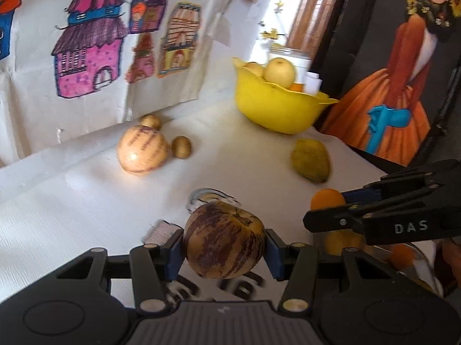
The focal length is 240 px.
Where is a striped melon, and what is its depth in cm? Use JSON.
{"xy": [224, 239], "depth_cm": 12.1}
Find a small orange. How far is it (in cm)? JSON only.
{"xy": [326, 198], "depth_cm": 18.6}
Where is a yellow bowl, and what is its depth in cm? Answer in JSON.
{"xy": [270, 105], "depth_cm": 39.1}
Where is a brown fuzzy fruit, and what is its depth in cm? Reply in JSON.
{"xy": [181, 146], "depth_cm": 27.7}
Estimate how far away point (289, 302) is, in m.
0.06
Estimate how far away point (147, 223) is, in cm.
19.5
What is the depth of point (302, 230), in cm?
24.6
